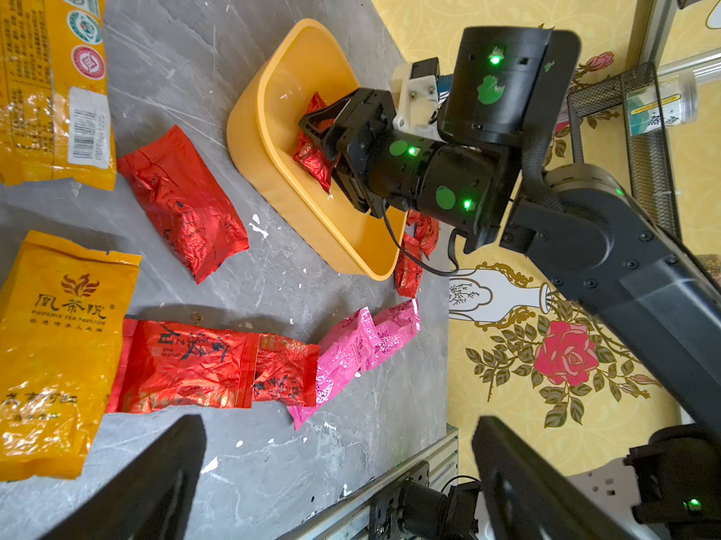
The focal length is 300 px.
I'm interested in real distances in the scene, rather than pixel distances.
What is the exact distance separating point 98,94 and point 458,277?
0.807m

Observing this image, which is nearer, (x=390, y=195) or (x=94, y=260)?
(x=94, y=260)

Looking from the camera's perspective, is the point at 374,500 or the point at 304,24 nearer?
the point at 304,24

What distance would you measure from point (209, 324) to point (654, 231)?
0.302m

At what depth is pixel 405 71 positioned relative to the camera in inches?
11.97

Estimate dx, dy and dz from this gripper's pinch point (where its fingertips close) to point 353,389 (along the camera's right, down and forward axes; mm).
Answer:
(-3, 101, 315)

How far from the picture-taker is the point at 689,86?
568 millimetres

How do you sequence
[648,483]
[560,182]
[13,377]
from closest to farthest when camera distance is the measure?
[13,377]
[560,182]
[648,483]

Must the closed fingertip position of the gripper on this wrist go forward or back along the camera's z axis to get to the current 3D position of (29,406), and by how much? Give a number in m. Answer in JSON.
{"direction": "forward", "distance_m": 0.031}

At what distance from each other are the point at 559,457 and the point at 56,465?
32.34 inches

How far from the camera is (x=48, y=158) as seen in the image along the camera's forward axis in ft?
0.491

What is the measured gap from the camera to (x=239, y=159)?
25.2cm

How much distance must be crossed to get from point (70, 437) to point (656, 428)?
2.786ft

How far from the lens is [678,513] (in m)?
0.253

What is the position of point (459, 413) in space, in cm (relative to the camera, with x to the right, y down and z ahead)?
(24.1, 33.5, 78.7)

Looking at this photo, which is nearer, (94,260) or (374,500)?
(94,260)

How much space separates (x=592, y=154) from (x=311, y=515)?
86.3cm

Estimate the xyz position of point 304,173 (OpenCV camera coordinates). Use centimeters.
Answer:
(-6.5, -10.3, 33.7)

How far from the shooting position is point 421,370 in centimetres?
60.7

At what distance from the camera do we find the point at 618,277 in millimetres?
197

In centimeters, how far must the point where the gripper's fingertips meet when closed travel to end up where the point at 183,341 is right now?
15.4

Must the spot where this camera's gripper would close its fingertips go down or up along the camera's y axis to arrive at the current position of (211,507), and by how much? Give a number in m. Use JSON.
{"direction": "down", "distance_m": 0.132}

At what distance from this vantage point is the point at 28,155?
0.142m

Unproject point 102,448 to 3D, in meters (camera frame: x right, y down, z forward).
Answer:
(-0.163, 0.105, 0.178)

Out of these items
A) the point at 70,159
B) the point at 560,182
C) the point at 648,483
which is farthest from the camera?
the point at 648,483

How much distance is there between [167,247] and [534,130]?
0.860ft

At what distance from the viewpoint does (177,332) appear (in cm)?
19.9
